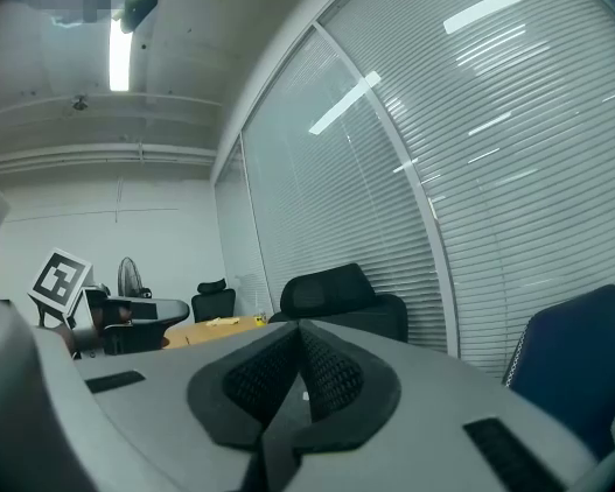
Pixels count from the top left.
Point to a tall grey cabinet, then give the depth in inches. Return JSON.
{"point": null, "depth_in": null}
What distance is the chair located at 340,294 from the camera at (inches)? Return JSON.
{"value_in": 24.3}
